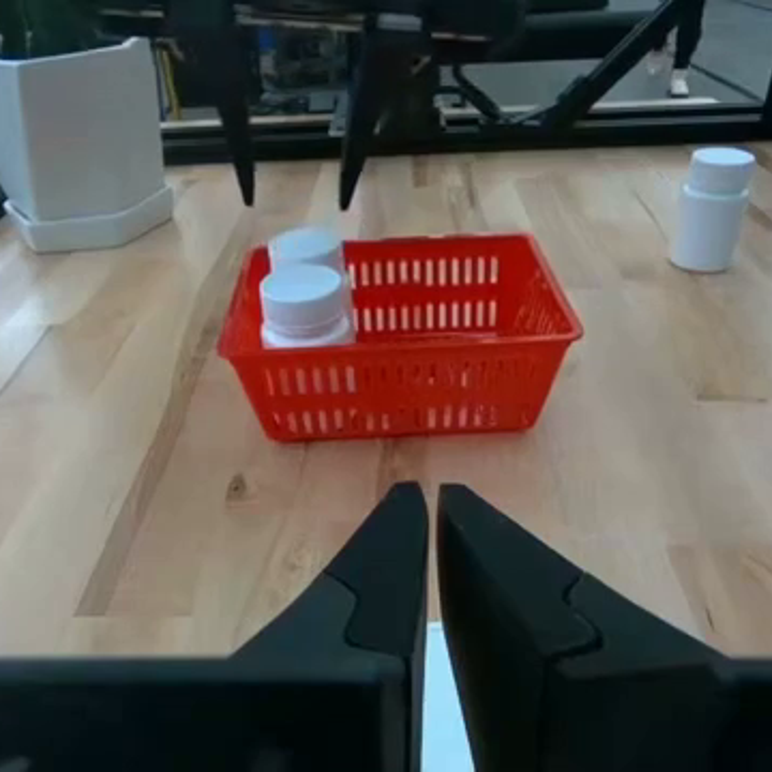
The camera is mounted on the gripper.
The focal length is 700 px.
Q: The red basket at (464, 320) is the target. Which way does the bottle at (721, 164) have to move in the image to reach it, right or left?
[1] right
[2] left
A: 2
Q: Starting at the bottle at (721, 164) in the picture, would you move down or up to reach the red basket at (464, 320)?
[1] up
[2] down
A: 2
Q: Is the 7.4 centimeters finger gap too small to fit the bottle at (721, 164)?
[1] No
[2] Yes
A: 1
